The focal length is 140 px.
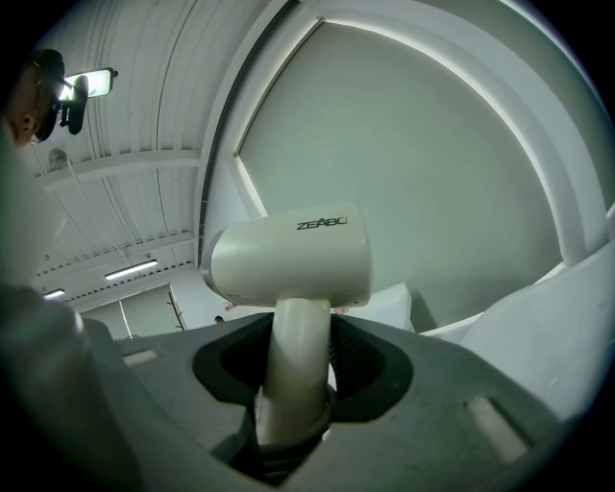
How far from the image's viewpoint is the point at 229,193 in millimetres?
1326

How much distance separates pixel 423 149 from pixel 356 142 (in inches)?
12.64

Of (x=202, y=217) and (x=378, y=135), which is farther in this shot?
(x=202, y=217)

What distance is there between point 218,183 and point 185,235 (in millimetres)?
1888

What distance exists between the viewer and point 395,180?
0.574m

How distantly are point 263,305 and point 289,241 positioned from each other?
0.048m

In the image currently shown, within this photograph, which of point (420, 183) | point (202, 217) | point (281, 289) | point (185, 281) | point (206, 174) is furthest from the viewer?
point (185, 281)

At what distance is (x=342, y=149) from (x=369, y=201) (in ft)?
1.056

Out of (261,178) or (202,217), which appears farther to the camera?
(202,217)

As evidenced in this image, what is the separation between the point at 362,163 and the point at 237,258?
0.770 meters

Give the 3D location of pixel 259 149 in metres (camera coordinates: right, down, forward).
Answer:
(-0.418, -0.849, 1.119)

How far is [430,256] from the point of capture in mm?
543

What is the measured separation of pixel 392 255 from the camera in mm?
662

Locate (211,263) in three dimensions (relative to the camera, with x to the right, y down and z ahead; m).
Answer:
(-0.069, 0.014, 0.094)

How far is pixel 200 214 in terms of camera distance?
6.793 feet

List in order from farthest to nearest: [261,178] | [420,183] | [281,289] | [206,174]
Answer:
[206,174] → [261,178] → [420,183] → [281,289]

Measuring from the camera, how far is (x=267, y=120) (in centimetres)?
97.7

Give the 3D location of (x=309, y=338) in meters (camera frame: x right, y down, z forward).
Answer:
(0.002, 0.053, 0.074)

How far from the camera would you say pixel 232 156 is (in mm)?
1327

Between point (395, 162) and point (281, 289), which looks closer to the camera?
point (281, 289)

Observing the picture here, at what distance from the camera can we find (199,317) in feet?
11.045

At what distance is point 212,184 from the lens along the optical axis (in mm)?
1612

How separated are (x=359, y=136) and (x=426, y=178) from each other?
0.380m
